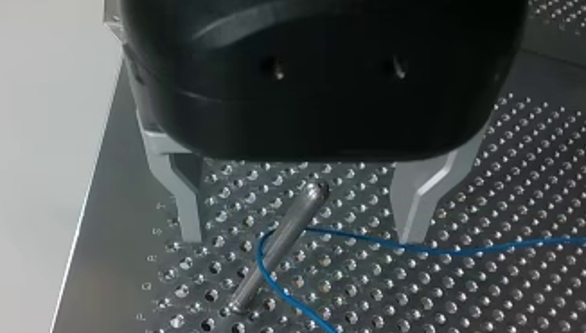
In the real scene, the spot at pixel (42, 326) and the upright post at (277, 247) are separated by 16 centimeters, point to point.
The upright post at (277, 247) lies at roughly 28 centimeters from the camera.
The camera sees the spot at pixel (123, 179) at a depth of 38 centimeters.
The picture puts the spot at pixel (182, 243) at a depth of 37 centimeters.
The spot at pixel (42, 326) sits 32 centimeters from the camera.
